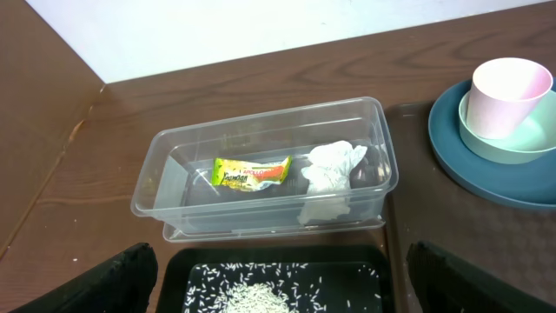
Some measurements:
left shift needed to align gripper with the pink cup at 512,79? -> Nope.
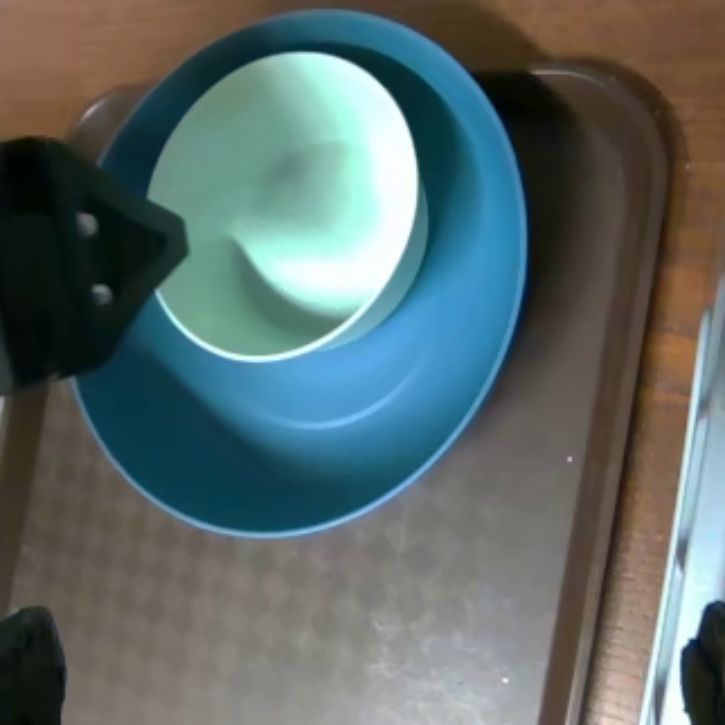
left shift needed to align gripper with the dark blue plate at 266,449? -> Yep.
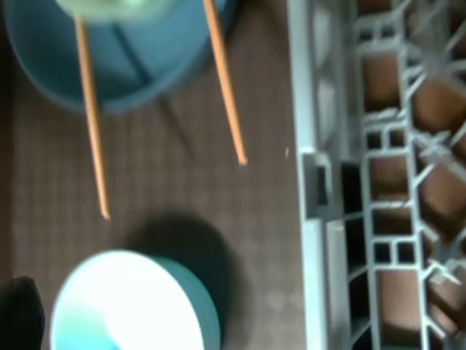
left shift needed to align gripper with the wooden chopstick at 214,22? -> Yep.
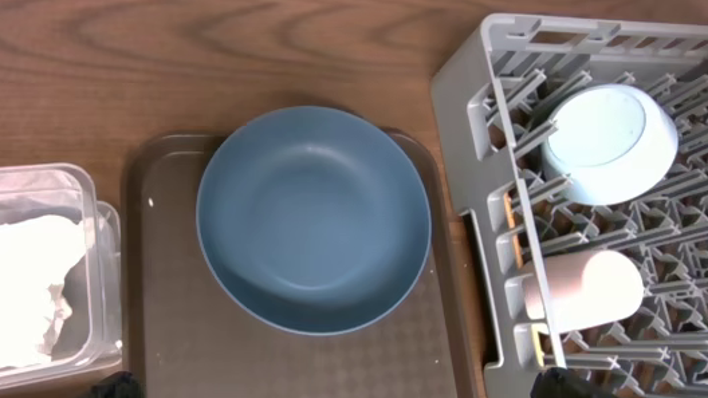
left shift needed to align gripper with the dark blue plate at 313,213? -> Yep.
